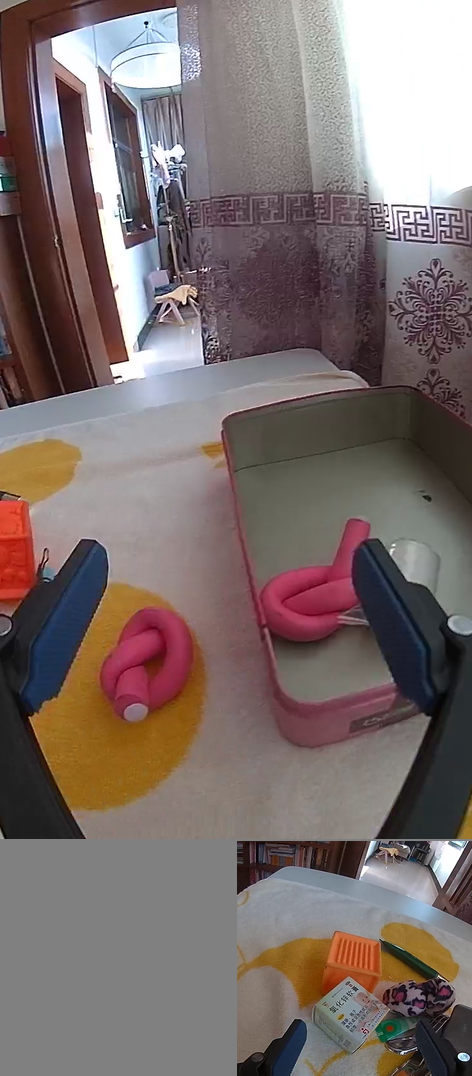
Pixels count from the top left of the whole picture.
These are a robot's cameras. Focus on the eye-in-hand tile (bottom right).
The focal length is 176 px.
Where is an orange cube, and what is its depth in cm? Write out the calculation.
Pixel: (352, 962)
Edge pixels: (326, 961), (381, 973)
Size in pixels = √((381 − 326)² + (973 − 961)²) = 56 px
Real size ≈ 5.4 cm
Depth = focal length × real size ÷ size in pixels = 176 × 5.4 ÷ 56 = 17.0 cm
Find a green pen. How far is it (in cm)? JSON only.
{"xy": [412, 959], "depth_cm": 25.4}
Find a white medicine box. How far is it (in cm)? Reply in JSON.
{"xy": [349, 1016], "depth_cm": 13.9}
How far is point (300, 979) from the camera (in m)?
0.197
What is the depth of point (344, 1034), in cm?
13.5
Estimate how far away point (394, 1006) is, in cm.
18.3
